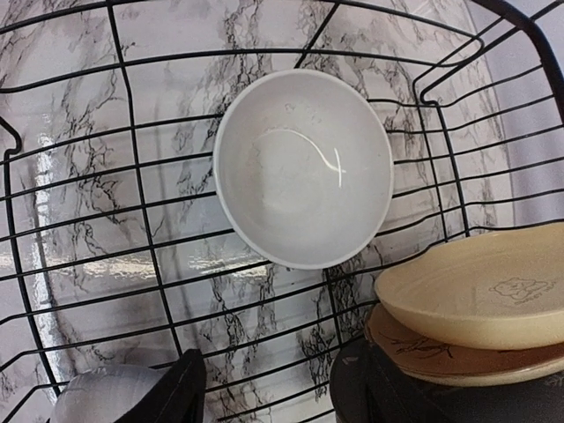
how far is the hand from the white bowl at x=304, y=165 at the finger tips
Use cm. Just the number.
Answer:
14.1
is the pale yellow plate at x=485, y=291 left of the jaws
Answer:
no
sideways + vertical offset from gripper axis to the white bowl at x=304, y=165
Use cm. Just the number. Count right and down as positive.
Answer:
1.8, -2.2
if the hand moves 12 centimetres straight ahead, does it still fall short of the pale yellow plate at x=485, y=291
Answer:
no
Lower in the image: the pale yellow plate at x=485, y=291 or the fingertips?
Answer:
the fingertips
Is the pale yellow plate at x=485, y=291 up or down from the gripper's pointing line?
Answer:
down
